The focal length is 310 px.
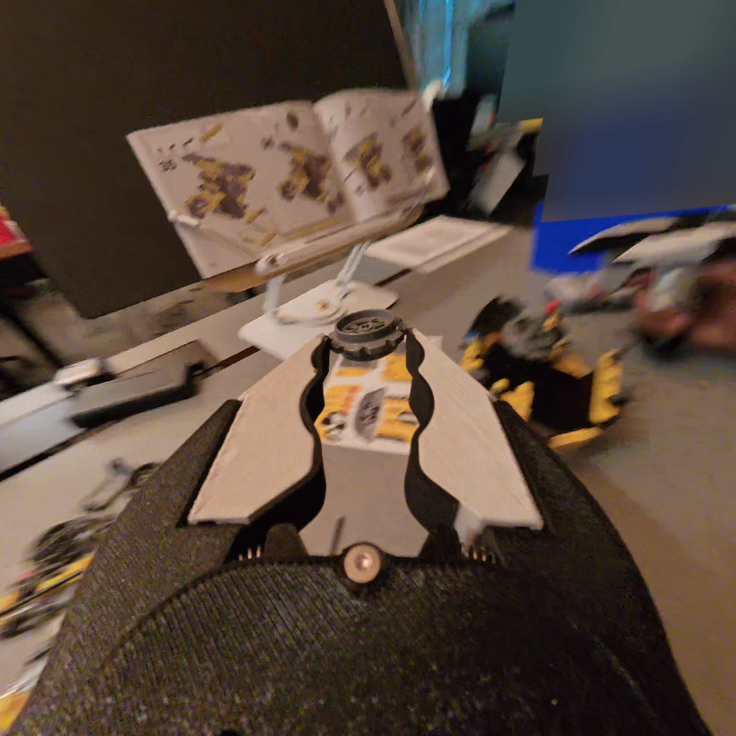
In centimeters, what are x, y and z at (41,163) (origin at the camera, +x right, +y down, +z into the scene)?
(-24.9, -15.6, 23.6)

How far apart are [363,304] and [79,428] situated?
0.403 m

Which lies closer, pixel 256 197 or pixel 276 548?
pixel 276 548

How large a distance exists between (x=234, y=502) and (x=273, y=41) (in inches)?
17.09

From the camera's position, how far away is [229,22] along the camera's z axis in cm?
28.7

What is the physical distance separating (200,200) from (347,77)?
0.231 meters

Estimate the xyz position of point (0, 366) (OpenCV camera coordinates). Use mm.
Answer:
(-1692, -8, 1421)

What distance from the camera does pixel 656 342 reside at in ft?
1.068

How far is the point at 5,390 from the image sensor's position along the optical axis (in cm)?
159.1

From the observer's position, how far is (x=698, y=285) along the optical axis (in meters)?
0.284

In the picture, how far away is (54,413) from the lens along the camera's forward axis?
1.275 ft

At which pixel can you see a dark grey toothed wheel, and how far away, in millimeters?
(365,334), 142 millimeters

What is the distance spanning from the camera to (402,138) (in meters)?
0.398

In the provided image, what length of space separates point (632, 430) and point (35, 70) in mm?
564

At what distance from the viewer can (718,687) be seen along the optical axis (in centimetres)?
16.0

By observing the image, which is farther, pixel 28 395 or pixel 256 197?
pixel 28 395

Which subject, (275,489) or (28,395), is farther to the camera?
(28,395)

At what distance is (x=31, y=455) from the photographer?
336 millimetres
